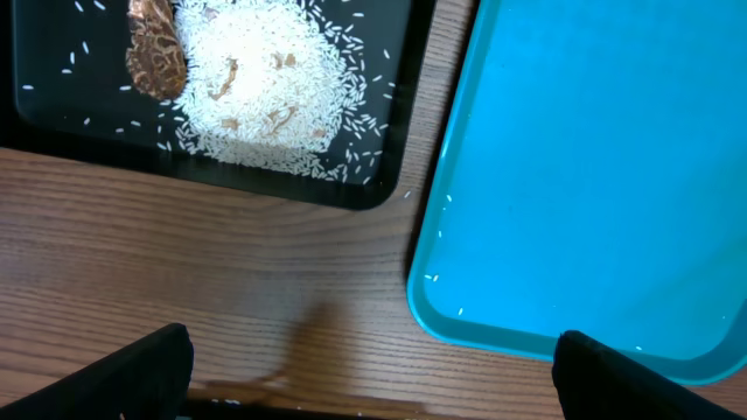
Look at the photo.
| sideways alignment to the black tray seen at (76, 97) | 20.1 cm to the left. |
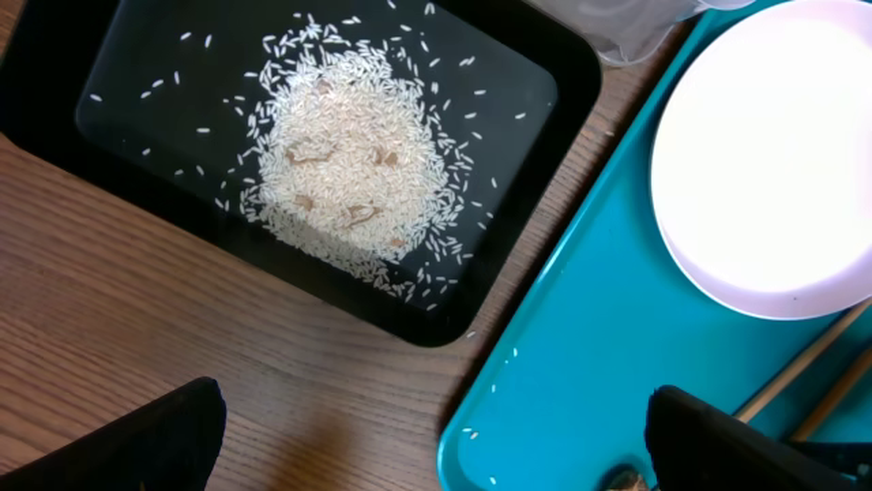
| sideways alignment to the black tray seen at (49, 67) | 20.5 cm to the left. |
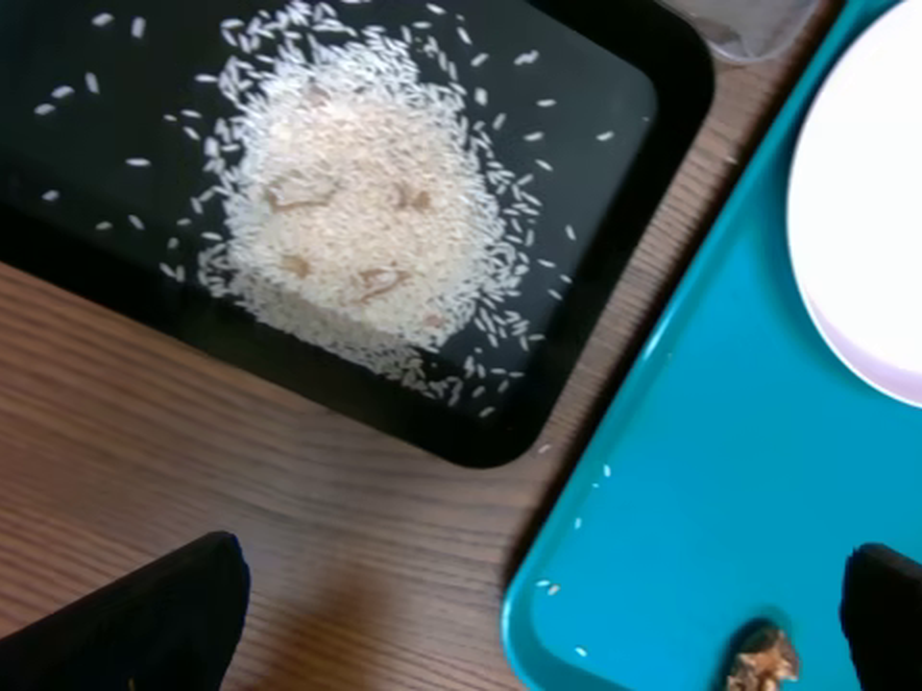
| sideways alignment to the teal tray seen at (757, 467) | 10.2 cm to the right. |
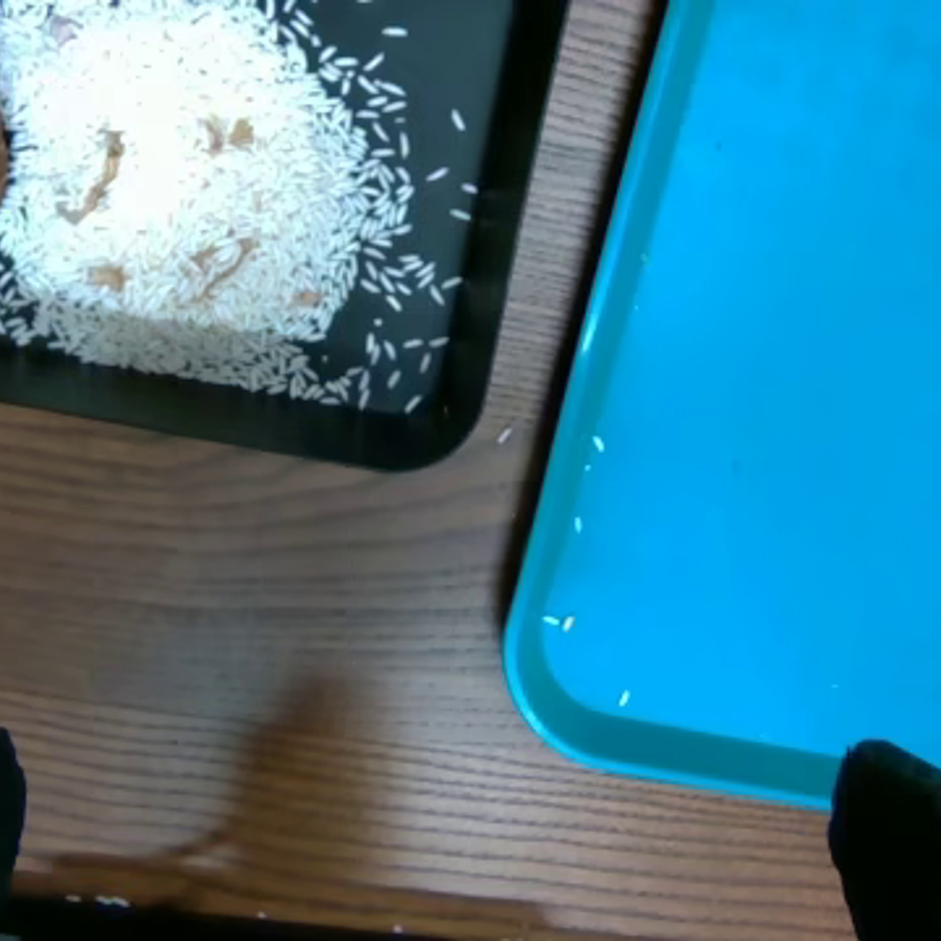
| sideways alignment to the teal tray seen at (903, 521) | 16.5 cm to the right. |
